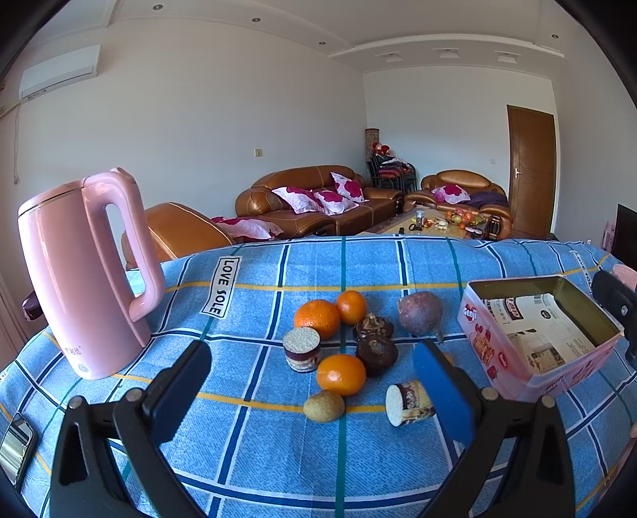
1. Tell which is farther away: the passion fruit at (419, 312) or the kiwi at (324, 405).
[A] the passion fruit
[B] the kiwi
[A]
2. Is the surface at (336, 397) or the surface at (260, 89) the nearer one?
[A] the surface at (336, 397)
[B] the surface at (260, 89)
[A]
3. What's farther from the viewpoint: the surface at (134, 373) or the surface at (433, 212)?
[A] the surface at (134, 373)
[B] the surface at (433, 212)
[B]
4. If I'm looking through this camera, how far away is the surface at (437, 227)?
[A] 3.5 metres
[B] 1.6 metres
[B]
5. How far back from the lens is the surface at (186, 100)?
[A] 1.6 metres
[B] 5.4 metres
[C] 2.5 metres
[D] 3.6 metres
[A]
